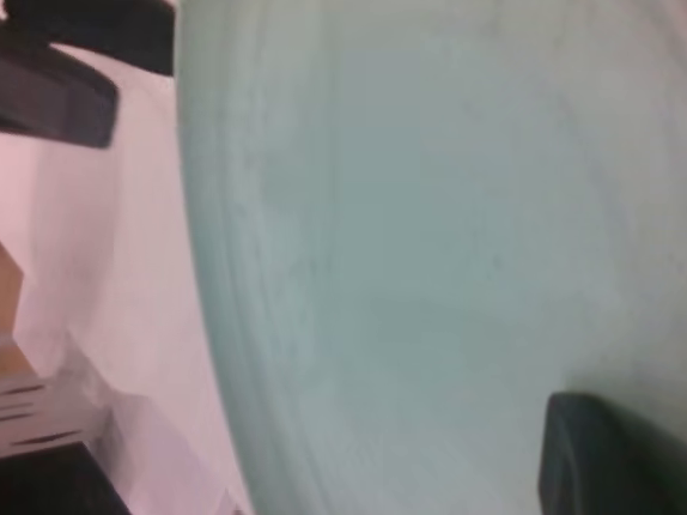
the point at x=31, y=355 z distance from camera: 1.42 m
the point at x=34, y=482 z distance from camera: 1.14 m
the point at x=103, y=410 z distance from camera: 1.22 m
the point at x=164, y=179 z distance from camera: 0.43 m
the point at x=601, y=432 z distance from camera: 0.11 m
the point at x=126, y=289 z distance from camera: 0.46 m
